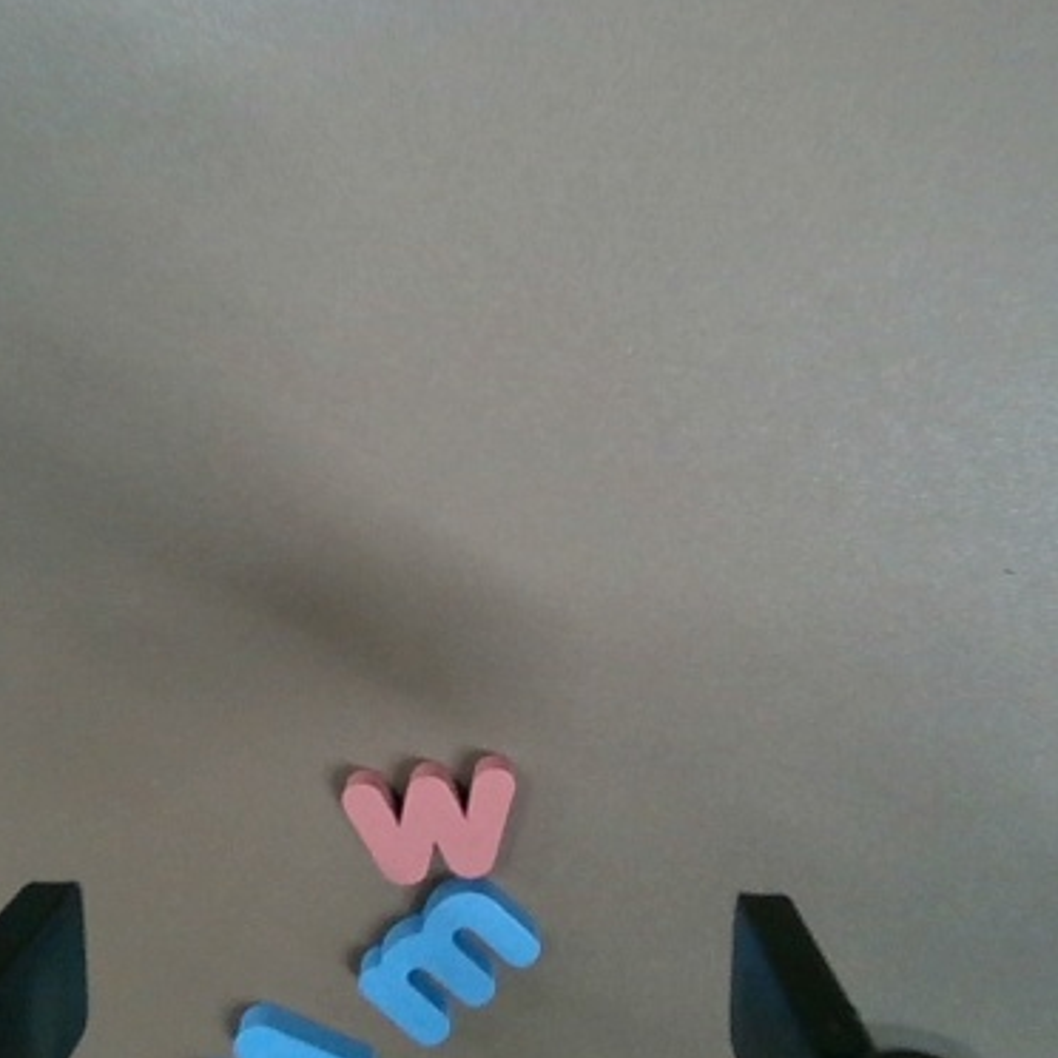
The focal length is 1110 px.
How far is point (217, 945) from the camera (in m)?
0.24
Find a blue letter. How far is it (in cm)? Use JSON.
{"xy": [425, 945], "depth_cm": 23.6}
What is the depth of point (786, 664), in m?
0.23
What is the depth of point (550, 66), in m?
0.21
